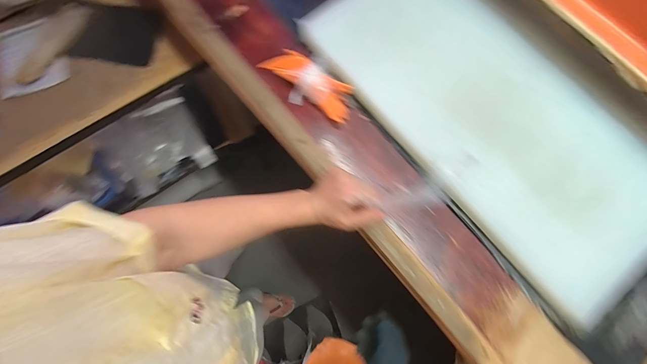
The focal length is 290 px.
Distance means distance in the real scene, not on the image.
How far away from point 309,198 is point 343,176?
0.058m

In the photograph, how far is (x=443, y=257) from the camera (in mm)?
438

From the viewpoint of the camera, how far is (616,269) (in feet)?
1.296

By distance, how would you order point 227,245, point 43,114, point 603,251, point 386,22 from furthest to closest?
point 43,114, point 386,22, point 603,251, point 227,245

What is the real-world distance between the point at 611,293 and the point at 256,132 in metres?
1.057

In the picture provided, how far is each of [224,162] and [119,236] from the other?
0.936 m

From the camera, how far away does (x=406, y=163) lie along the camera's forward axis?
47.1 cm

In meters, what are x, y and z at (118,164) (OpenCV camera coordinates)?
(-0.734, -0.064, 1.022)

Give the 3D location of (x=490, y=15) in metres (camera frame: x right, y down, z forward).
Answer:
(0.310, -0.308, 0.531)

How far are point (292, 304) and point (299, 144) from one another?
0.965 m

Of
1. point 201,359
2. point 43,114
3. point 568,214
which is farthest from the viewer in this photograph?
point 43,114

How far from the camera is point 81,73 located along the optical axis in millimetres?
692

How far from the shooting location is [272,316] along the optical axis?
1150 millimetres

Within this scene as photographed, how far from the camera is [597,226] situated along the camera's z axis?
43.6 centimetres

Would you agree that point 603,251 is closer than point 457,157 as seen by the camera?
Yes

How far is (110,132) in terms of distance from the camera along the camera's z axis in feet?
3.208

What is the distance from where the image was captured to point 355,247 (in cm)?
129.6

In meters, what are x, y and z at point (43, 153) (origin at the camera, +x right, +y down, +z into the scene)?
(-0.636, -0.065, 0.650)

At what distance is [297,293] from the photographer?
50.76 inches

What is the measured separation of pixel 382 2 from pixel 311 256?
41.24 inches

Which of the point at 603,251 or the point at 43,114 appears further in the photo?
the point at 43,114

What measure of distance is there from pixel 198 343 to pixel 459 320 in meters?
0.344
